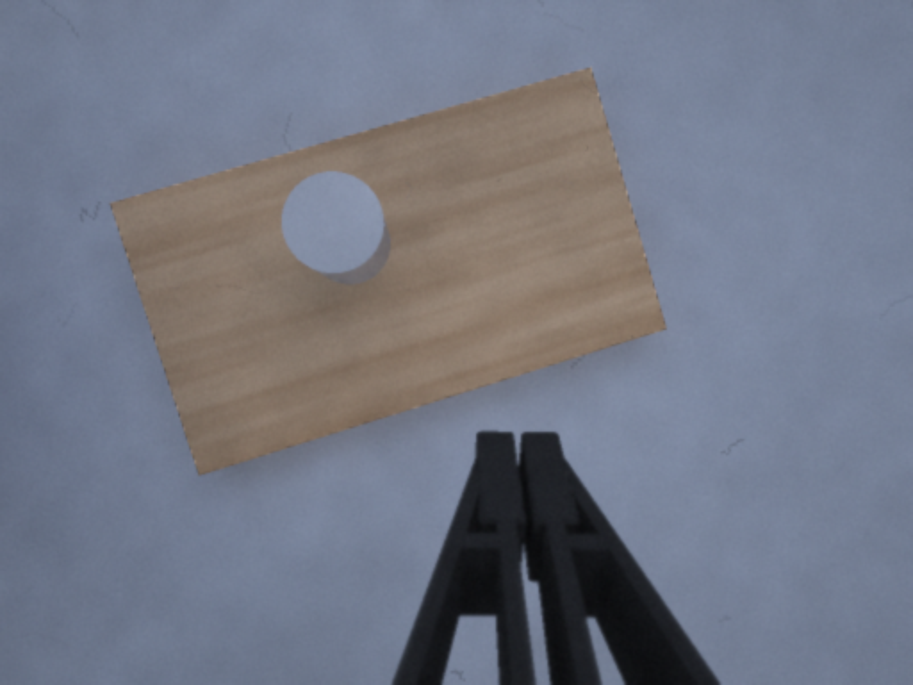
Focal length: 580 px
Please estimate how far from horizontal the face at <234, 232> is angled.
0°
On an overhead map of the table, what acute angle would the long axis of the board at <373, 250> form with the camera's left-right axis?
17°
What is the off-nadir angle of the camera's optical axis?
4°
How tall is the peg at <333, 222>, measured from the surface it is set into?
2.9 cm
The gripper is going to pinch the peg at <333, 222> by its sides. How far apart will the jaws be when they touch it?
2.0 cm
